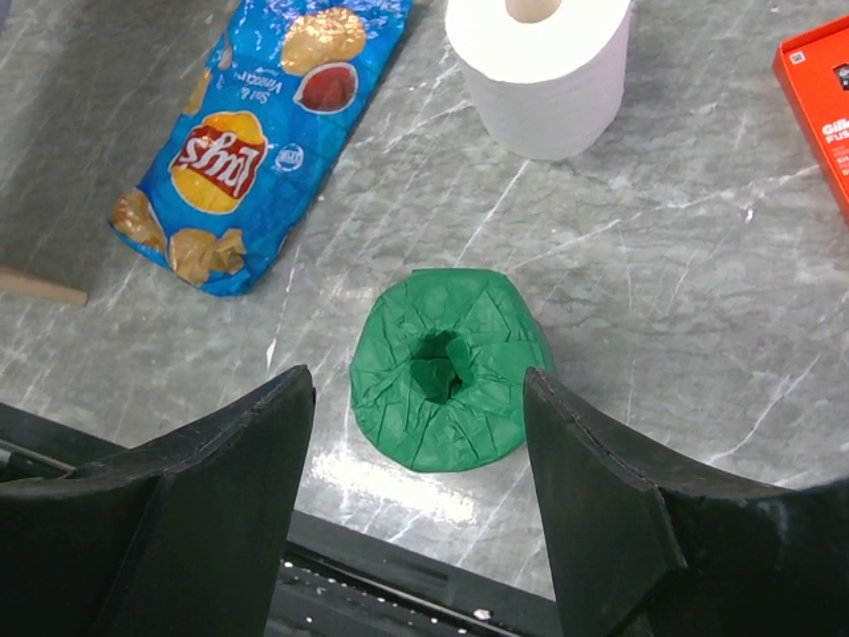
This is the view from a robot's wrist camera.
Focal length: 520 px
Reading the photo row by row from the top, which of the white paper towel roll at (540, 60) or the green roll at (453, 339) would you reach first?
the white paper towel roll

Suppose the image is rotated 180 degrees. Which of the green roll at (453, 339) or the white paper towel roll at (540, 60) would end up nearer the bottom edge?
the white paper towel roll

